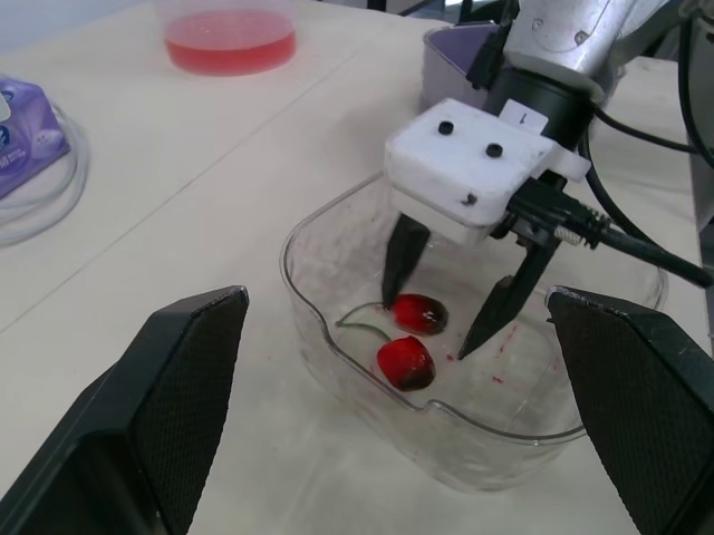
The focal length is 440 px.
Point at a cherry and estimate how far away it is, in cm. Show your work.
Location: (405, 361)
Edges: (394, 340), (418, 389)
Span in the image = √((418 − 394)² + (389 − 340)²) = 55 px
Real span ≈ 2.9 cm
Distance from the camera = focal length × real span / span in the image = 440 × 2.9 / 55 = 23.2 cm
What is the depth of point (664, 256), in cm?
14.0
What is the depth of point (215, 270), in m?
0.291
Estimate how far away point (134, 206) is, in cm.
33.8
